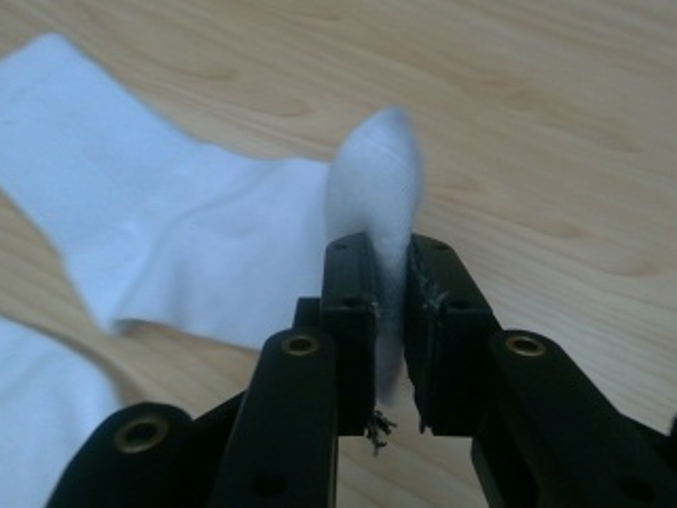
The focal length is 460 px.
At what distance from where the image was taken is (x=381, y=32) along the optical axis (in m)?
0.244

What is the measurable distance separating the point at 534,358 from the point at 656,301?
0.519 feet

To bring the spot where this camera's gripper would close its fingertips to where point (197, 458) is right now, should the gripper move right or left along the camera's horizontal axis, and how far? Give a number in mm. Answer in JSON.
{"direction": "left", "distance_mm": 27}

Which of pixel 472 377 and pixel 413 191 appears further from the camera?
pixel 413 191

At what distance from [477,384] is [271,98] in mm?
183

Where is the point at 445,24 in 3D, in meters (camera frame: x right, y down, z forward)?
(0.058, -0.125, 0.249)

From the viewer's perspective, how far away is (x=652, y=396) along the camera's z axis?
0.563 feet

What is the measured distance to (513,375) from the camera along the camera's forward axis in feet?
0.209

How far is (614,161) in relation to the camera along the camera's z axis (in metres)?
0.216

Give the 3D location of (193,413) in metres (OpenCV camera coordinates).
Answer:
(-0.051, 0.056, 0.162)

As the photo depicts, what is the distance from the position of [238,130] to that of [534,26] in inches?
6.83

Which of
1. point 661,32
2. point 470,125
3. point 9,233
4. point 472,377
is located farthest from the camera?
point 661,32

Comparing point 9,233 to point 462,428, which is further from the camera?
point 9,233

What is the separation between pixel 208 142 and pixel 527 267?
5.91 inches

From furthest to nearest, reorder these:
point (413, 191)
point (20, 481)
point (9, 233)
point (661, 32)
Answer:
1. point (661, 32)
2. point (9, 233)
3. point (20, 481)
4. point (413, 191)

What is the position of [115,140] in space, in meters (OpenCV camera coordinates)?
(-0.101, -0.051, 0.207)

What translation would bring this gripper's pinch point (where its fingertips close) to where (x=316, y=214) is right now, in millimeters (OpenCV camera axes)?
(-19, -23, 83)

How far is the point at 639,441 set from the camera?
52 mm

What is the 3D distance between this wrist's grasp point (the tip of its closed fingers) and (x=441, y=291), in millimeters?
32

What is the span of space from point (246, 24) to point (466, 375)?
228 mm

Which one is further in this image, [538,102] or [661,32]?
[661,32]

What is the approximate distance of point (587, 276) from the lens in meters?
0.191

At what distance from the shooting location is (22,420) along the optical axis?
157mm

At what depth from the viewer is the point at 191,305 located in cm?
17.7

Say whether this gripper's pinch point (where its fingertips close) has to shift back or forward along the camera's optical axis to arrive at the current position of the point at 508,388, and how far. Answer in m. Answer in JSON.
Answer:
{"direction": "back", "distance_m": 0.050}

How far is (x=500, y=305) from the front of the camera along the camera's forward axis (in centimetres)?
18.3

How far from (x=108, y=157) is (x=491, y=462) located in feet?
0.649
